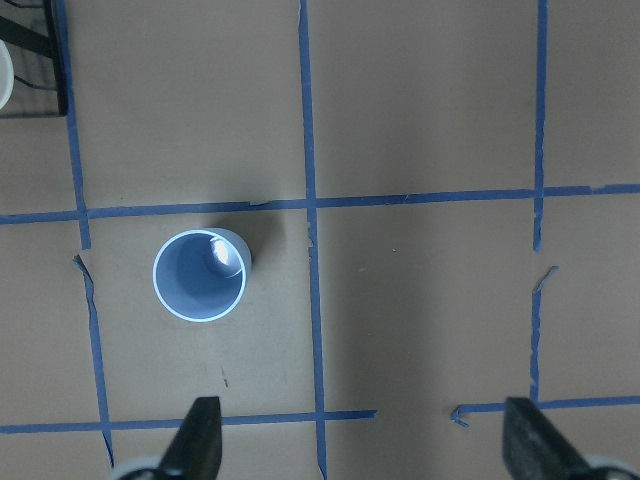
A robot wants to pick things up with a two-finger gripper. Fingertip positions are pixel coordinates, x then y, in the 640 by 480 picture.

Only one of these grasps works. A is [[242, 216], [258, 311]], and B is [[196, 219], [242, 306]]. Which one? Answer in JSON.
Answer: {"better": "B", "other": "slips"}

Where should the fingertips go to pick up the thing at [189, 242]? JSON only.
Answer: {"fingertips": [[173, 232], [237, 307]]}

